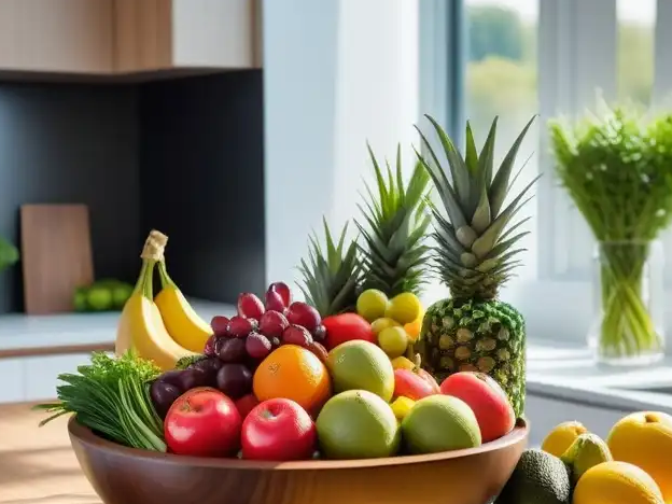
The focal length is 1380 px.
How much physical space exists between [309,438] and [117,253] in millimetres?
3455

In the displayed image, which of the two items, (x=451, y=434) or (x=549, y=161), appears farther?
(x=549, y=161)

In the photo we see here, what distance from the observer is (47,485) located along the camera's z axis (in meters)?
1.66

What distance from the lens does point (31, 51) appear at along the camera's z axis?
3877mm

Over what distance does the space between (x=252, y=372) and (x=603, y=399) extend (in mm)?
1512

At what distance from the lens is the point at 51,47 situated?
3.91 metres

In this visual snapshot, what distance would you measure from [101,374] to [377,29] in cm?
296

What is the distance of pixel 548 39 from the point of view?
12.8ft

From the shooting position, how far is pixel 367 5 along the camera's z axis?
4.15 m

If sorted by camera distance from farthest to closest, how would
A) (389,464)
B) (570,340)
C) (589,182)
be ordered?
1. (570,340)
2. (589,182)
3. (389,464)

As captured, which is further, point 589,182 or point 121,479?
point 589,182

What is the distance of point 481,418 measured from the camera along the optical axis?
4.29 ft

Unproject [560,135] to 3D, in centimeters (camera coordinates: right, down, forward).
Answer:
(52, -27, 318)

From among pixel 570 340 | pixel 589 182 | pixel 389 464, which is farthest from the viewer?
pixel 570 340

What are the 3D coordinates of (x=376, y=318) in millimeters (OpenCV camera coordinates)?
(52, 86, 1782)

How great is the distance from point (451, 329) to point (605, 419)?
42.7 inches

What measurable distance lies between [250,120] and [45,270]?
0.85 meters

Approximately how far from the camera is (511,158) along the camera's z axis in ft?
5.35

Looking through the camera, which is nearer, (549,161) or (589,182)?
(589,182)

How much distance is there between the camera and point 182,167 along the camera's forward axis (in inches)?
172

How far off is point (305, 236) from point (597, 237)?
112cm

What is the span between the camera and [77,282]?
4360 mm

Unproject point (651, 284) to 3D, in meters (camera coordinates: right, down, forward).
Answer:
(0.71, 0.07, 3.10)
